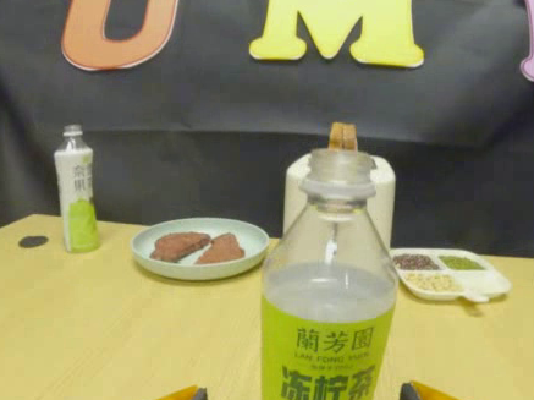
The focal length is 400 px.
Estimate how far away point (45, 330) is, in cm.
31.5
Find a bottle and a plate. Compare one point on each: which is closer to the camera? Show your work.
Bottle: pixel (328, 305), depth ≈ 14.6 cm
Plate: pixel (252, 237), depth ≈ 58.6 cm
Comparison: 14.6 < 58.6
Answer: bottle
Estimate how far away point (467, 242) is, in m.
0.732
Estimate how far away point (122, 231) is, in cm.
64.5
